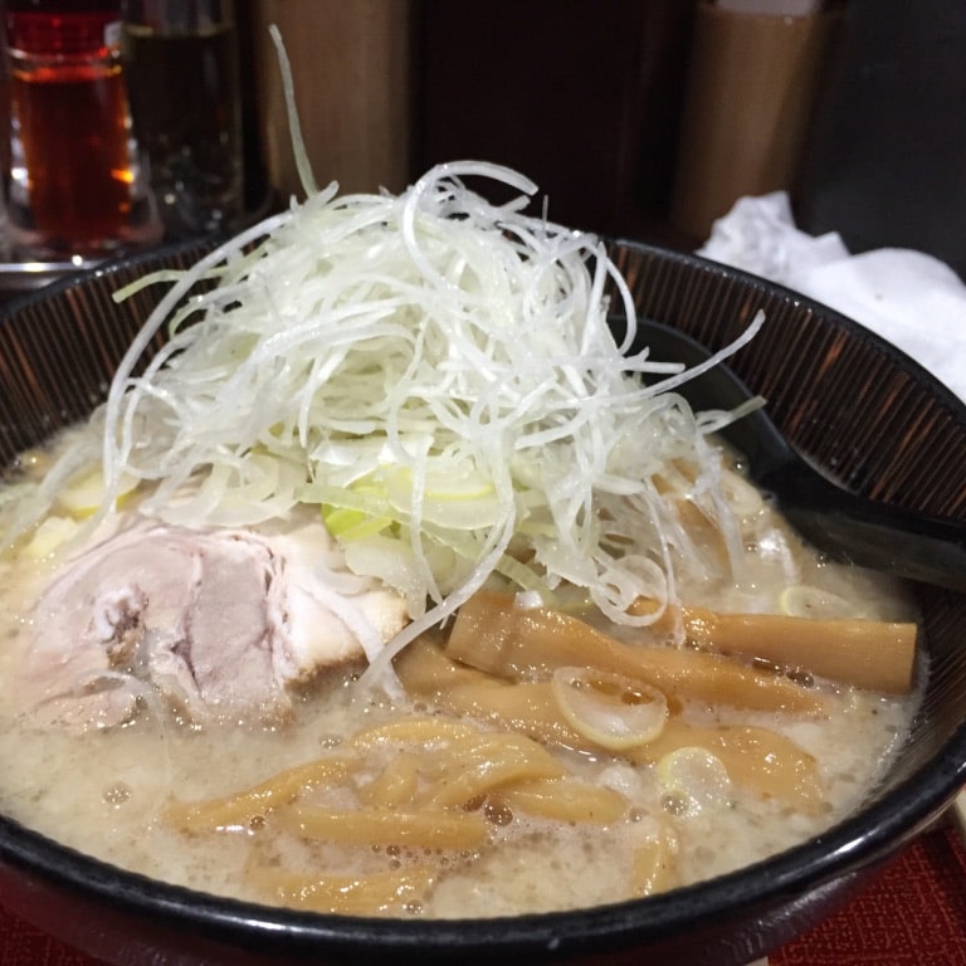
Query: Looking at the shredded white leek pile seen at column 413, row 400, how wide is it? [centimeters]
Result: ~10.4 cm
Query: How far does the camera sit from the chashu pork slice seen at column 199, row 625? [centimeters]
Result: ~23.5 cm
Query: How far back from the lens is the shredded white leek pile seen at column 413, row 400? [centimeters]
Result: ~25.3 cm
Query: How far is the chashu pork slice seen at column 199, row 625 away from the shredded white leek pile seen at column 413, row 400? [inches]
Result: ~2.1 in
